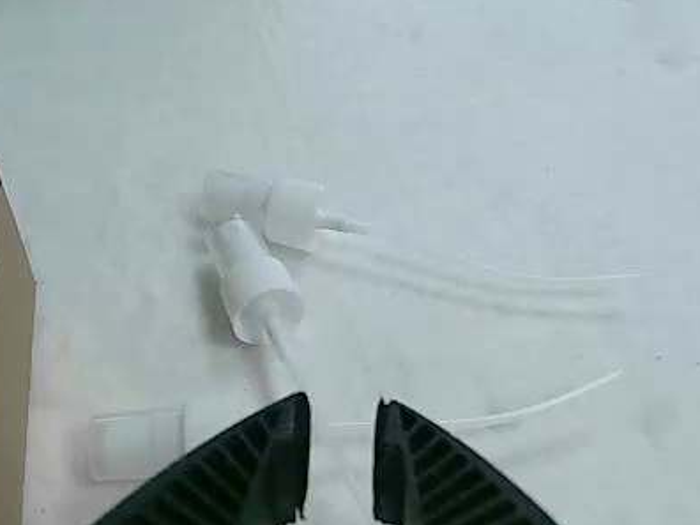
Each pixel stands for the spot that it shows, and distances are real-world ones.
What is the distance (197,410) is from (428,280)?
89 mm

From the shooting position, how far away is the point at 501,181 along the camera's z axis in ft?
1.000

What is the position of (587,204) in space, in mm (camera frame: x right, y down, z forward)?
(89, -22, 300)

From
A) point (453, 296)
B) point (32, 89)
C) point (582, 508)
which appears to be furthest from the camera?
point (32, 89)

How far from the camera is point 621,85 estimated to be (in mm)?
351

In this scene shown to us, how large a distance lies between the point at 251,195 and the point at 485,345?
0.092 meters

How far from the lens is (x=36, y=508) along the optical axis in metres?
0.206

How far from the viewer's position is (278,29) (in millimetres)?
364

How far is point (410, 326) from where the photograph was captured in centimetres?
25.5

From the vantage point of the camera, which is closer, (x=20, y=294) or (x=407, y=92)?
(x=20, y=294)

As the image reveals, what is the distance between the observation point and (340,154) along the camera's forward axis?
1.014ft

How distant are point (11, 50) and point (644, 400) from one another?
284 mm

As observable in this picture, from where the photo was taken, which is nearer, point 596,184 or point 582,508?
point 582,508

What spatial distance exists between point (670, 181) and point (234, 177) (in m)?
0.169

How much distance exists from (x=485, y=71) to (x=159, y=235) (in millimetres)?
164

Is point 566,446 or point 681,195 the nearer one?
point 566,446

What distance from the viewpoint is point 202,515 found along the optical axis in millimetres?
103

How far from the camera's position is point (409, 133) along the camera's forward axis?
320 mm

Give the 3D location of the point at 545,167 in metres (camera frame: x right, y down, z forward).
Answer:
(0.076, -0.037, 0.312)

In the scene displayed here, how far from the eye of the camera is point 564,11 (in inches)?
15.32

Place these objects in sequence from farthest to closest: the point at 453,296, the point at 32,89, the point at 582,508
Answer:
1. the point at 32,89
2. the point at 453,296
3. the point at 582,508

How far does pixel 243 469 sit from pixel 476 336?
15.0 cm

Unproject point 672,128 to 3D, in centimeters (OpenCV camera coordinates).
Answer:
(13.4, -5.6, 33.4)
